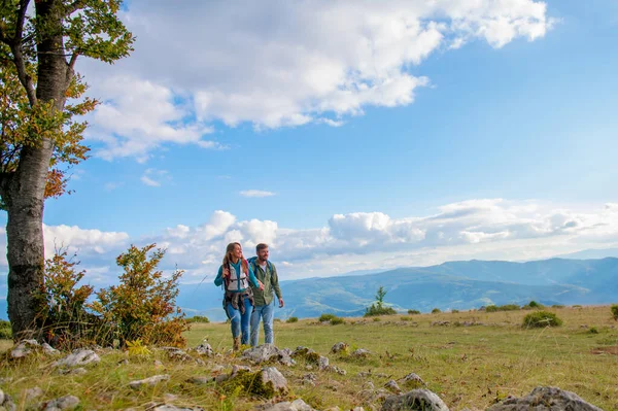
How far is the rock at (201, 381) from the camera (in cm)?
464.1
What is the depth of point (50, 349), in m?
6.910
